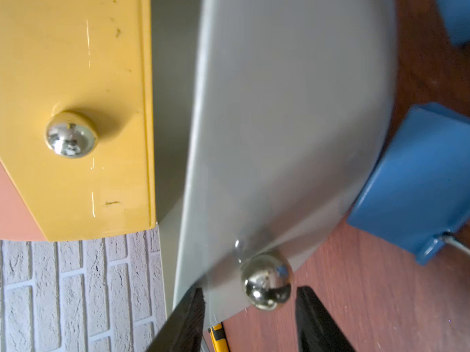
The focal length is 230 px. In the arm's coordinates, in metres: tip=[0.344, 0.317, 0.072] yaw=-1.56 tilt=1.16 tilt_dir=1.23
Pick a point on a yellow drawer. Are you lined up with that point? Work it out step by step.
Yellow drawer: pixel (44, 41)
Spot straight below the gripper: (357, 268)
Gap right in the image ≈ -0.049 m
Gap up in the image ≈ 0.101 m
Image right, in the arm's axes = (cos(yaw), sin(yaw)) = (cos(-1.56), sin(-1.56)) = (0.011, -1.000)
Image up, in the arm's axes = (-sin(yaw), cos(yaw)) = (1.000, 0.011)
Move = gap right · image right + gap up · image up = -0.049 · (0.011, -1.000) + 0.101 · (1.000, 0.011) = (0.100, 0.050) m
Goal = tip + move = (0.344, 0.317) + (0.100, 0.050) = (0.444, 0.367) m
Distance to move = √(0.100² + 0.050²) = 0.112 m
Lined up (within 0.02 m)? 0.112 ≥ 0.02, so no
